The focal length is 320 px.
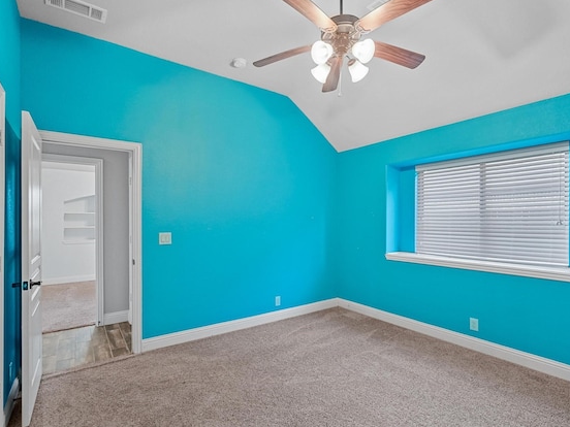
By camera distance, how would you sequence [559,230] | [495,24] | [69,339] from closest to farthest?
[495,24] < [559,230] < [69,339]

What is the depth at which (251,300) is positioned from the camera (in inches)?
153

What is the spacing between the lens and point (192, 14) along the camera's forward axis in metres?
2.57

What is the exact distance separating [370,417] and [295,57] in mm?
3217

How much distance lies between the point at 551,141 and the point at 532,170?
0.97 ft

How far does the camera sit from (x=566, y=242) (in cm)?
285

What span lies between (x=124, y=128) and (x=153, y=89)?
514 millimetres

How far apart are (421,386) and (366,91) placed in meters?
2.94

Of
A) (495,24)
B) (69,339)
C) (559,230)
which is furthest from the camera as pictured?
(69,339)

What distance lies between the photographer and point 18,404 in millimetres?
2294

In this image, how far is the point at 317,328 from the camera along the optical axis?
3820 millimetres

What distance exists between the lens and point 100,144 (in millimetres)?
2917

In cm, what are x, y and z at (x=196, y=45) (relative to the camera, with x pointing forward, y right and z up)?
(302, -85, 161)

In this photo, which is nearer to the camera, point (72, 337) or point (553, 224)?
point (553, 224)

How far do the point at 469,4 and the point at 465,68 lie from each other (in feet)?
2.06

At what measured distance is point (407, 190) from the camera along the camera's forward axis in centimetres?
420

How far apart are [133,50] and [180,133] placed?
0.88m

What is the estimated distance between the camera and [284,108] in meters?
4.20

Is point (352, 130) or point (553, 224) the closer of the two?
point (553, 224)

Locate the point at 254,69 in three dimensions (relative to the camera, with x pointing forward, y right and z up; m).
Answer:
(3.50, -0.34, 1.60)

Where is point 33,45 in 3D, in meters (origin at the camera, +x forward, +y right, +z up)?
(2.62, -2.11, 1.40)

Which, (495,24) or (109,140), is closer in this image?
(495,24)

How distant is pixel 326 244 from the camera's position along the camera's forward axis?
4.68 m
